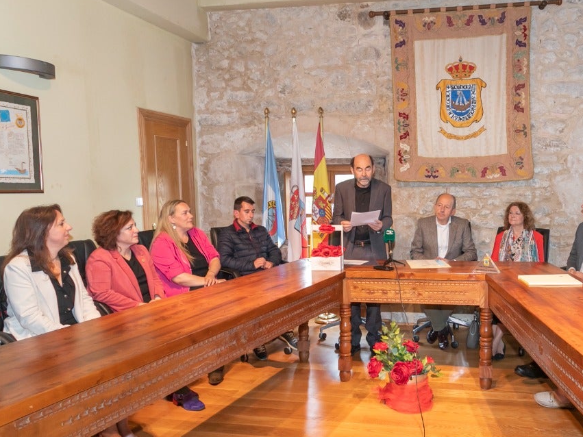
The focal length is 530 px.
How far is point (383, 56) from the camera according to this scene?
537 cm

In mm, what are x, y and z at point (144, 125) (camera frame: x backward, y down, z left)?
(-5381, -867, 1331)

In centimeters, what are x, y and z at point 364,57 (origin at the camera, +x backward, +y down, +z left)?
(-544, -165, -77)

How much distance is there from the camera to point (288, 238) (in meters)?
5.70

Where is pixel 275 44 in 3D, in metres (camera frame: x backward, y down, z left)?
(-5.75, -1.82, 0.13)

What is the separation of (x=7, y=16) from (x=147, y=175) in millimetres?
1736

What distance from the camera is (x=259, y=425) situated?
3050 mm

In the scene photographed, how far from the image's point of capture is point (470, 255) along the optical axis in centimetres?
440

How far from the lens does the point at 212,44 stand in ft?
19.8

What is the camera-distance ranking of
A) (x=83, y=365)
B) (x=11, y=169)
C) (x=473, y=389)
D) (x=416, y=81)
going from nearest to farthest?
(x=83, y=365) → (x=473, y=389) → (x=11, y=169) → (x=416, y=81)

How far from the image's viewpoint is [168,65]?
572 centimetres

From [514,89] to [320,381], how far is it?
3.33 metres

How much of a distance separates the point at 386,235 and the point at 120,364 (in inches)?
90.2

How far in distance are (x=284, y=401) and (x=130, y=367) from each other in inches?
67.1

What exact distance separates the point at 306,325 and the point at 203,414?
1.15m

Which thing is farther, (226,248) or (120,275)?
(226,248)

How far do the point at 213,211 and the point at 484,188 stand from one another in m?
2.98

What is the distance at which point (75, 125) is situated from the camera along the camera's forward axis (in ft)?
15.1

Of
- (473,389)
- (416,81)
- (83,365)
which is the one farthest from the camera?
(416,81)

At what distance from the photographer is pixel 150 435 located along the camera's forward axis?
3.05 metres

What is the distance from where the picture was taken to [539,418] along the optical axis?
9.23ft

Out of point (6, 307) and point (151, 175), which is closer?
point (6, 307)

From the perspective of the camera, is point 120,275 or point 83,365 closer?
point 83,365
